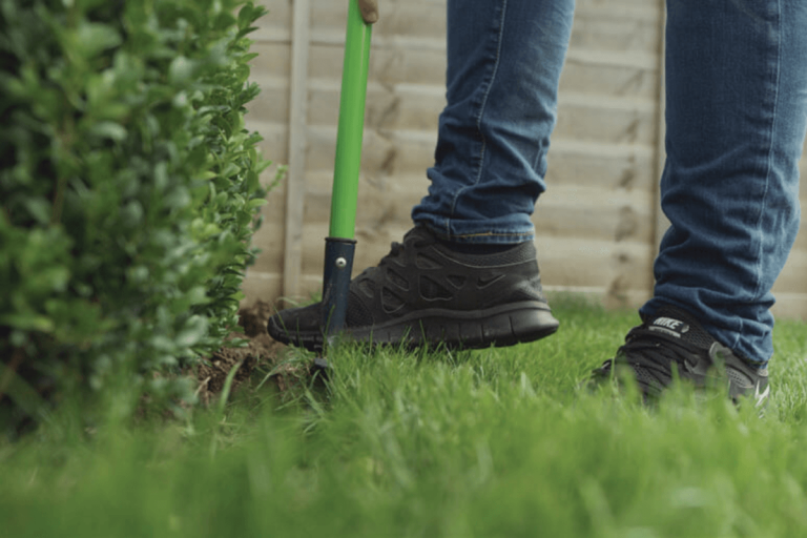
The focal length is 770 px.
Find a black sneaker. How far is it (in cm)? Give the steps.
Location: (435, 299)
Opposite edges: (269, 321), (540, 289)
Apparent size = sqrt((540 - 269)^2 + (321 - 289)^2) = 273 px
Physical size: about 27.8 cm
Distance from the camera = focal length * physical size / apparent size = 770 * 27.8 / 273 = 78.4 cm
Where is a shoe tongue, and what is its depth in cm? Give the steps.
Location: (679, 327)
Opposite edges: (648, 317), (714, 340)
Apparent size = sqrt((714 - 648)^2 + (340 - 317)^2) = 70 px
Physical size: about 6.3 cm
Distance from the camera = focal length * physical size / apparent size = 770 * 6.3 / 70 = 69.3 cm
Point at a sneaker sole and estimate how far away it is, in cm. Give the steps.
Location: (443, 329)
Opposite edges: (273, 337), (557, 321)
Apparent size = sqrt((557 - 273)^2 + (337 - 321)^2) = 284 px
Physical size: about 28.7 cm
Distance from the camera = focal length * physical size / apparent size = 770 * 28.7 / 284 = 77.8 cm
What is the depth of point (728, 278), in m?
0.684
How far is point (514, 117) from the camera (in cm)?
78.0
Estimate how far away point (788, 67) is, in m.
0.668
